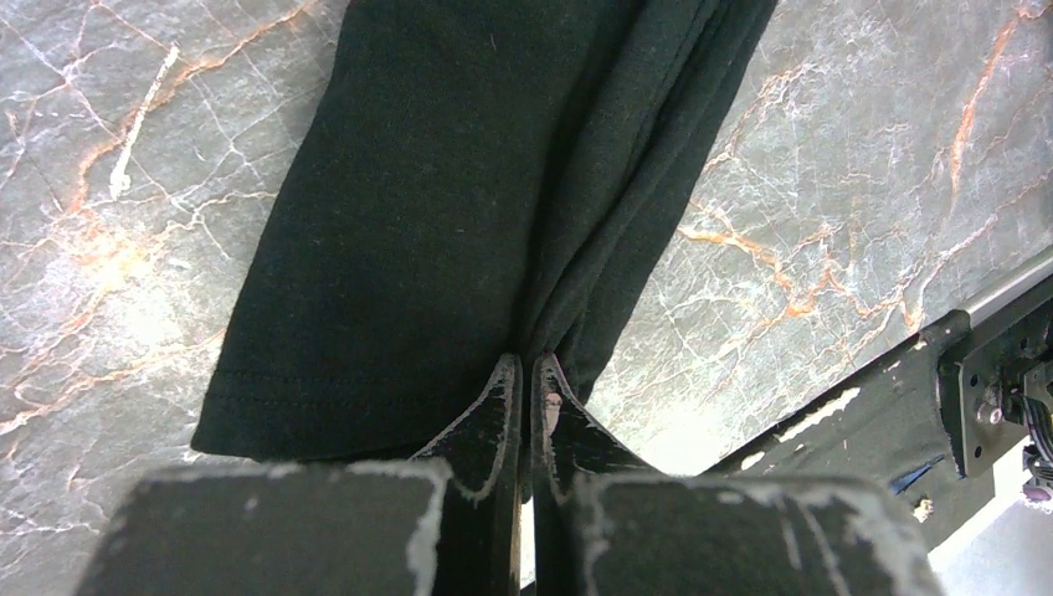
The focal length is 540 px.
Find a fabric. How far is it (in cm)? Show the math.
Position in the image: (494, 170)
Edges: (298, 154), (644, 284)
Apparent size = sqrt((644 - 298)^2 + (284 - 154)^2) = 370 px
True size ≈ 10.1 cm
Depth = focal length * true size / apparent size = 540 * 10.1 / 370 = 14.7 cm
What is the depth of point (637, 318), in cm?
17.1
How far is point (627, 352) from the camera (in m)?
0.172
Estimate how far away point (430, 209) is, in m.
0.134
